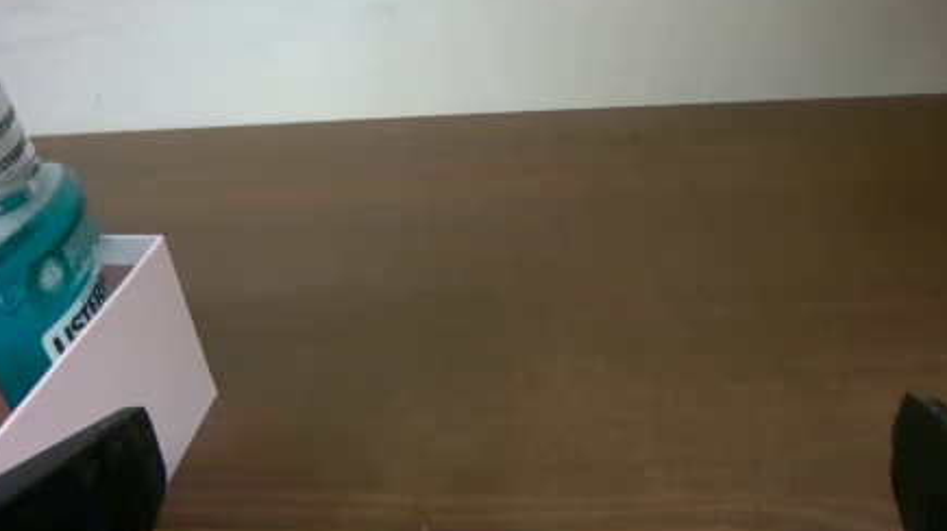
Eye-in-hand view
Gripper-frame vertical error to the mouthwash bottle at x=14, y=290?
down: 0.052 m

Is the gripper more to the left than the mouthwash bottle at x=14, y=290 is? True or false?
false

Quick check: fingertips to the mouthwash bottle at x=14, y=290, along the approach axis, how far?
approx. 0.117 m

